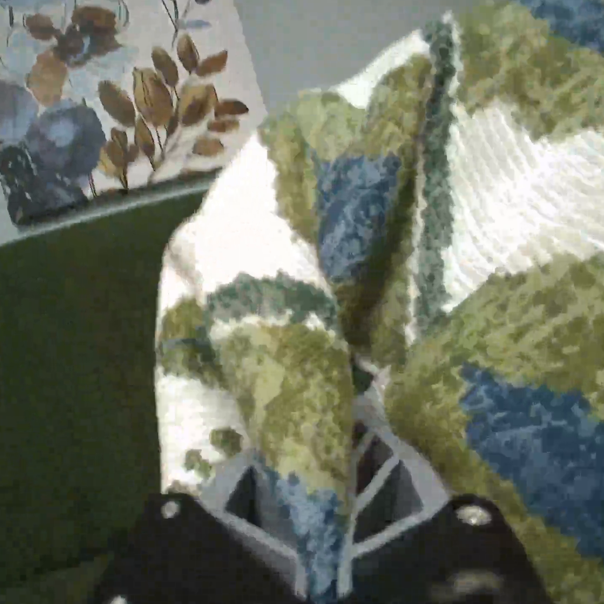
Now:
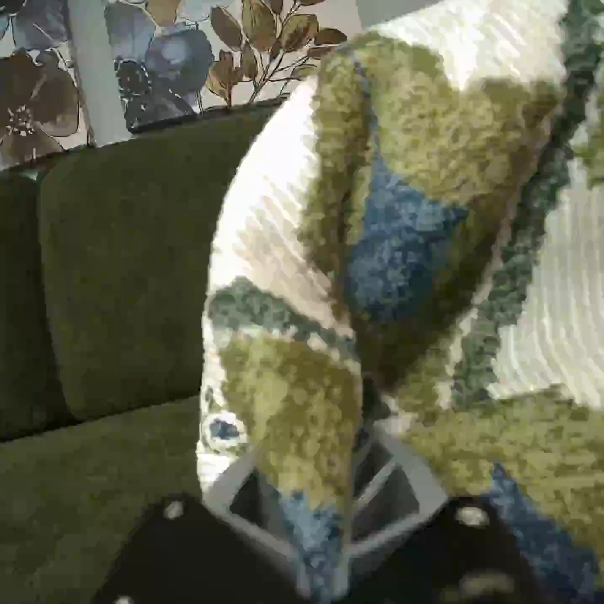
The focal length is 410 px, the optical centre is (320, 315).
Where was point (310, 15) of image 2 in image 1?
[207, 86]
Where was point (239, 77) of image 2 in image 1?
[135, 156]
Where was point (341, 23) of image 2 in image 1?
[241, 93]
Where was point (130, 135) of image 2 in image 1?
[15, 229]
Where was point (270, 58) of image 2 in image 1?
[167, 133]
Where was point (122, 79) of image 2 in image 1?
[3, 165]
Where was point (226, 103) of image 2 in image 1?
[122, 185]
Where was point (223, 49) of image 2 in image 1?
[115, 127]
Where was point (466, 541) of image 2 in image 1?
on the gripper
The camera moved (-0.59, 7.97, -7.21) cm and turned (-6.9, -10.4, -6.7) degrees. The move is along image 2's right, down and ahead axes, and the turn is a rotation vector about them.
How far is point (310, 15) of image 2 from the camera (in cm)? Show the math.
In image 1: (207, 86)
Lens distortion: too large to triangulate
Depth ≈ 93.8 cm
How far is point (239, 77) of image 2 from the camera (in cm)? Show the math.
In image 1: (135, 156)
Lens distortion: too large to triangulate
Depth ≈ 94.0 cm
